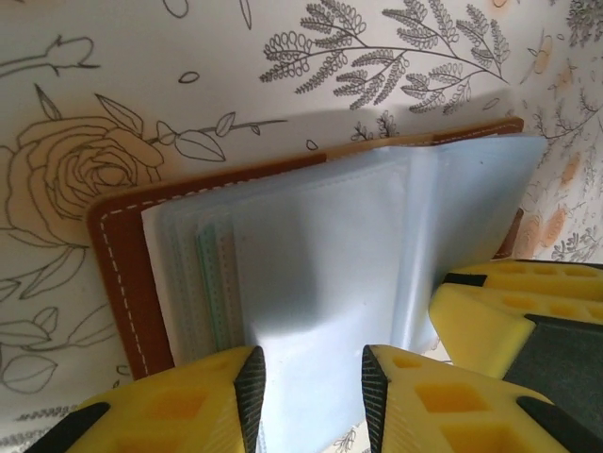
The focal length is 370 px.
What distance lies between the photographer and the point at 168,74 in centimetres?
7.2

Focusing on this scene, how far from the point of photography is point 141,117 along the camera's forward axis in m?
0.072

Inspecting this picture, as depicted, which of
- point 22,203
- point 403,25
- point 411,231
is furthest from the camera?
point 411,231

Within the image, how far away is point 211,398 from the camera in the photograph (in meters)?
0.065

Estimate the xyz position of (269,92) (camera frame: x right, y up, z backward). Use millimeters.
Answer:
(-8, 32, -86)

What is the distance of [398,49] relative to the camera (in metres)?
0.105

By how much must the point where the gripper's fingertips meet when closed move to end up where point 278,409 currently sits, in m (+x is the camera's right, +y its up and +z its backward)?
(-0.010, -0.022, -0.019)

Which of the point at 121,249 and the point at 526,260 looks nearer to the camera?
the point at 121,249

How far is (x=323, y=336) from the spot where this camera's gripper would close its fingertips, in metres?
0.019

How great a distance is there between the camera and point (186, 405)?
0.070m

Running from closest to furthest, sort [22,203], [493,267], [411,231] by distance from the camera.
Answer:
[22,203], [411,231], [493,267]

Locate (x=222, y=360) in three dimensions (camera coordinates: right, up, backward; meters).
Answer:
(-0.018, -0.029, -0.080)

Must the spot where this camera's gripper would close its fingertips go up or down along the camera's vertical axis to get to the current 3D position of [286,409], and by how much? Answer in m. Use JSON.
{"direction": "down", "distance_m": 0.023}

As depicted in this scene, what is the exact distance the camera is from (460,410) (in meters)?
0.069

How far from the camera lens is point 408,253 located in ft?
0.417

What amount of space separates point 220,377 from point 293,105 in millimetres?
64

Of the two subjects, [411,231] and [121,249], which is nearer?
[121,249]

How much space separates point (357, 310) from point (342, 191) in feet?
0.137

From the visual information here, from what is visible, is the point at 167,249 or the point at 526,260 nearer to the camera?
the point at 167,249

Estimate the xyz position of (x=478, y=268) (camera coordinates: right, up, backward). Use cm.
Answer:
(7.4, -1.8, -15.7)

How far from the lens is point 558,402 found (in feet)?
0.356

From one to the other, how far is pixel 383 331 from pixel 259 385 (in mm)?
57

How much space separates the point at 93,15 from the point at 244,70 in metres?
0.030

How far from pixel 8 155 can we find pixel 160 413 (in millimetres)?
52

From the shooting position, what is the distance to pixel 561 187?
218mm

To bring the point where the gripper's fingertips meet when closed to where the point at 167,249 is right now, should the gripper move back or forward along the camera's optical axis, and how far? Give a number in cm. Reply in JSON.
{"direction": "back", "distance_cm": 1.7}

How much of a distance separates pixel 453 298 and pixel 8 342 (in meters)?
0.129
